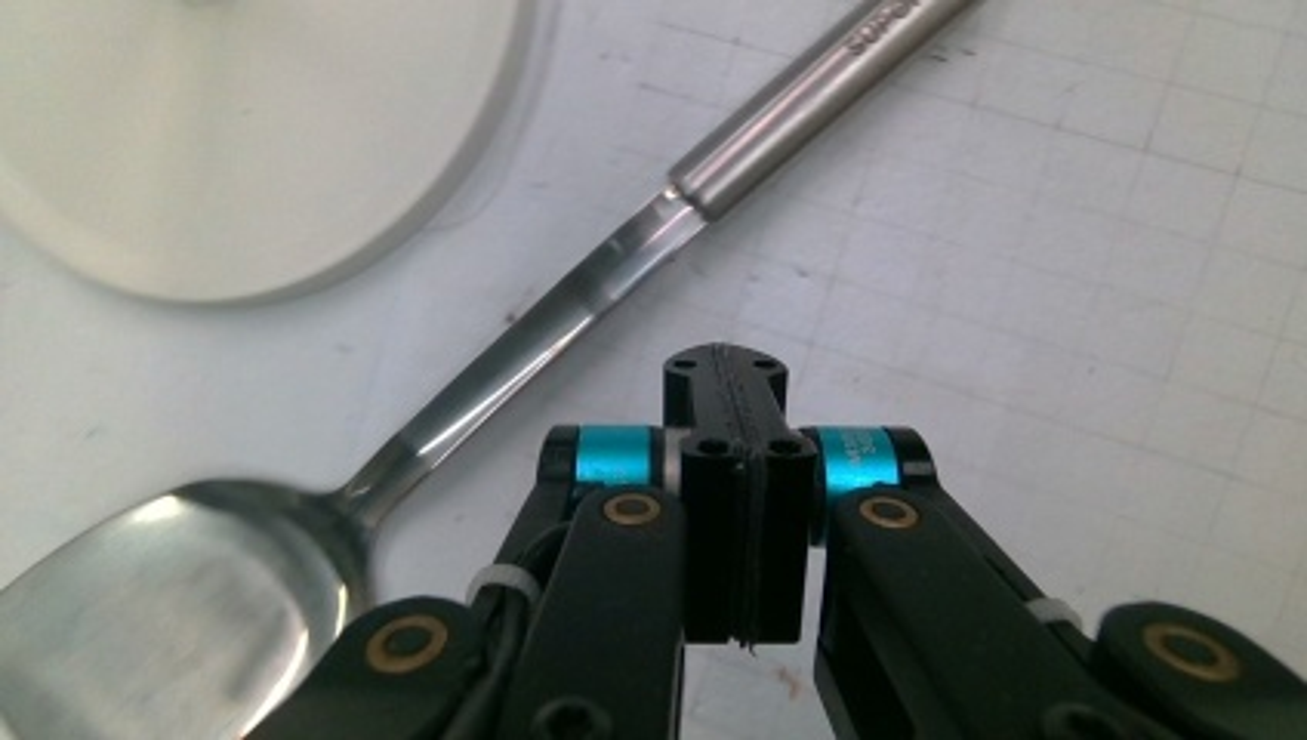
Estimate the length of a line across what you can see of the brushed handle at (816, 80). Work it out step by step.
Actual span ~ 1.9 cm
Edge pixels: (798, 59), (840, 109)
Apparent span = sqrt((840 - 798)**2 + (109 - 59)**2) = 65 px
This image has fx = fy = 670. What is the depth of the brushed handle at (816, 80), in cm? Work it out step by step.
Distance from the camera = focal length * actual span / apparent span = 670 * 1.9 / 65 = 19.6 cm
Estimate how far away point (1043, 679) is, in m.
0.05
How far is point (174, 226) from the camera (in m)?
0.21
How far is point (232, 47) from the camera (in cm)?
20.7
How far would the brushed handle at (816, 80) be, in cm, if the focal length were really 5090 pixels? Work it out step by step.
Distance from the camera = focal length * actual span / apparent span = 5090 * 1.9 / 65 = 148.8 cm
